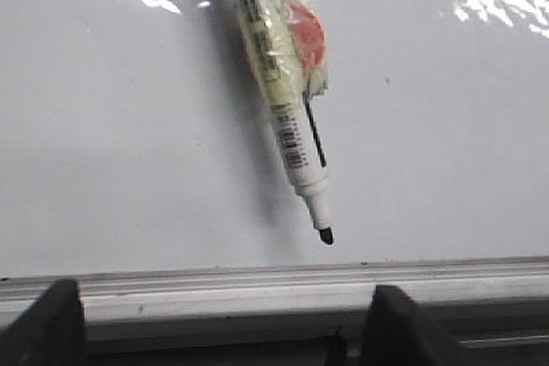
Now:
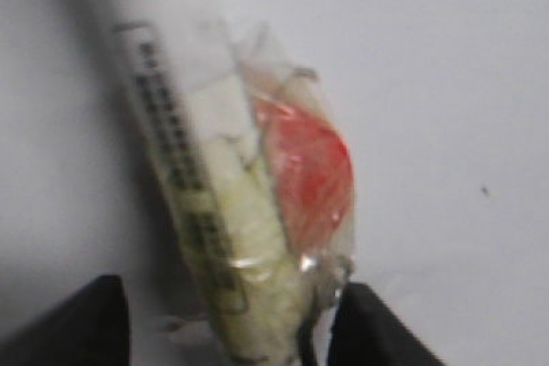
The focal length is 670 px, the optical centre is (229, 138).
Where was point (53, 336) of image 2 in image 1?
on the gripper
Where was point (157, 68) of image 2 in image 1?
out of view
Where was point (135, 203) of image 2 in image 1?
[215, 51]
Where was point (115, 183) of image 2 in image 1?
[208, 38]
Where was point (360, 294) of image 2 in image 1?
on the gripper
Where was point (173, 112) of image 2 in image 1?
out of view
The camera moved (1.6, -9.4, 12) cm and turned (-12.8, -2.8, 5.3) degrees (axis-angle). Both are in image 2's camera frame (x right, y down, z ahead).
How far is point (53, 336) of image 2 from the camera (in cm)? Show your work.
Same point in image 1: it moves with the camera, so can't triangulate
Depth by eye ≈ 9.1 cm
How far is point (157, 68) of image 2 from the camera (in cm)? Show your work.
Same point in image 1: out of view, so can't triangulate
Depth by eye ≈ 7.8 cm
